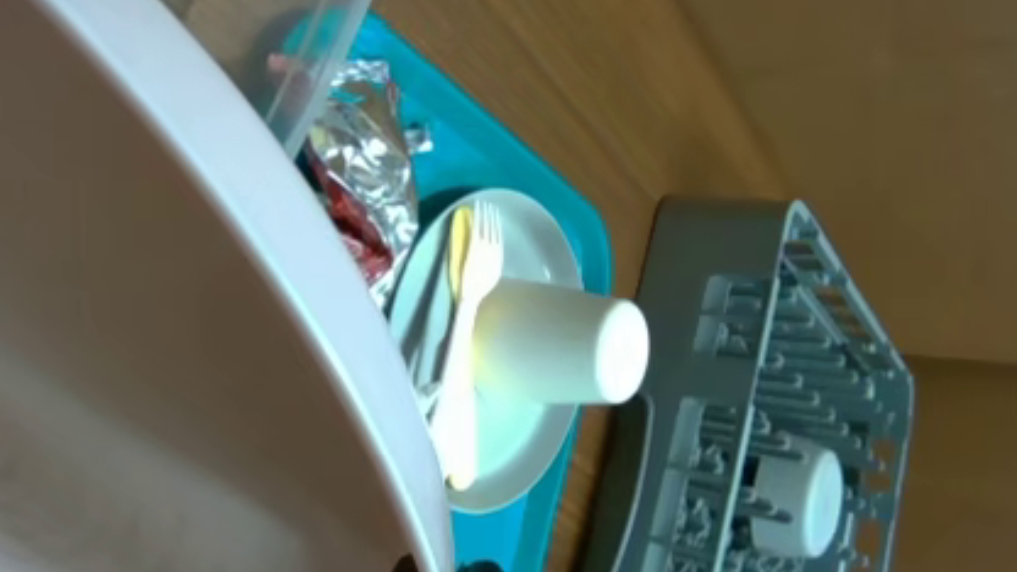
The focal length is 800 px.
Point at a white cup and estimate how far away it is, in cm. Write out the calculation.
Position in the image: (561, 341)
Edge pixels: (475, 331), (647, 360)
Apparent span = sqrt((647 - 475)**2 + (360 - 331)**2) = 174 px
True span ~ 9.7 cm
Distance from the camera = focal length * true span / apparent span = 800 * 9.7 / 174 = 44.6 cm
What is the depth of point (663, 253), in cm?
62.4
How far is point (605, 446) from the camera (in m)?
0.599
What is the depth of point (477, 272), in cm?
44.0
